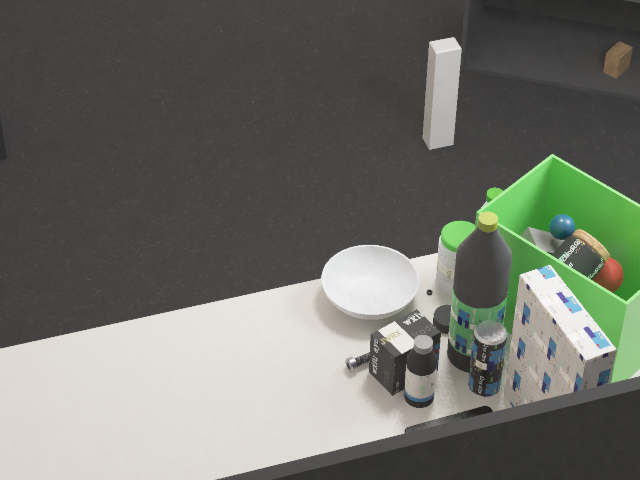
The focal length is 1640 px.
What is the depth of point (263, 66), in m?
4.434
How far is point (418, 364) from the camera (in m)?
2.590
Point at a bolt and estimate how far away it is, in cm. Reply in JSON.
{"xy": [356, 362], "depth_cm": 270.2}
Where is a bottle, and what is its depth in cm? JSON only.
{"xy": [478, 287], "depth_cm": 257.2}
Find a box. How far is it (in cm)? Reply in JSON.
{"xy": [553, 342], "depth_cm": 244.3}
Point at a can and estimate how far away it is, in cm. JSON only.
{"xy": [487, 358], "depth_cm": 260.4}
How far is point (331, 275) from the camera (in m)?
2.834
